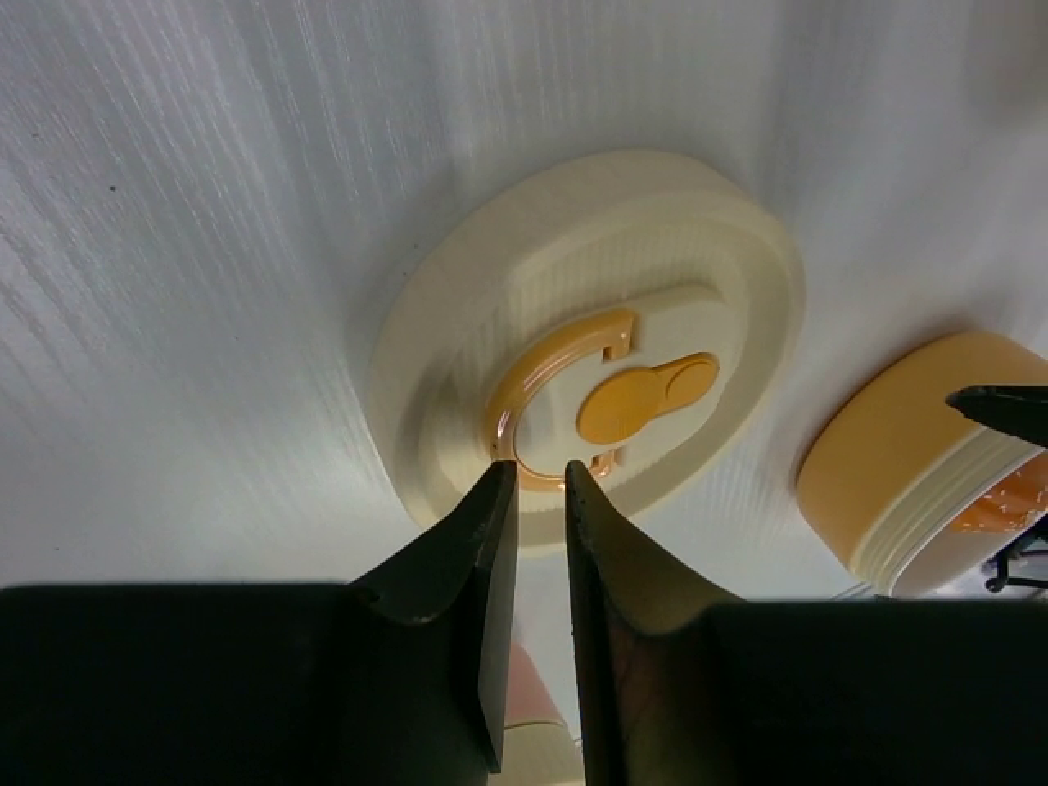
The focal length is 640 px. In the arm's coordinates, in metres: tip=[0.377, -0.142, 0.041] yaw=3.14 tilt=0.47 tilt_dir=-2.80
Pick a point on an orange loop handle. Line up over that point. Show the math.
Orange loop handle: pixel (549, 367)
Spot straight below the gripper: (521, 452)
Error right in the picture: about 0.006 m
Error up in the picture: about 0.026 m
Picture right, in the arm's axes = (cos(yaw), sin(yaw)) = (cos(3.14), sin(3.14)) = (-1.000, 0.002)
Picture up, in the arm's axes = (-sin(yaw), cos(yaw)) = (-0.002, -1.000)
Move = error right * picture right + error up * picture up = 0.006 * (-1.000, 0.002) + 0.026 * (-0.002, -1.000) = (-0.006, -0.026) m
Goal = tip + move = (0.377, -0.142) + (-0.006, -0.026) = (0.371, -0.168) m
Length of the move = sqrt((-0.006)^2 + (-0.026)^2) = 0.027 m
Lined up before moving (within 0.02 m)? 0.027 >= 0.02, so no
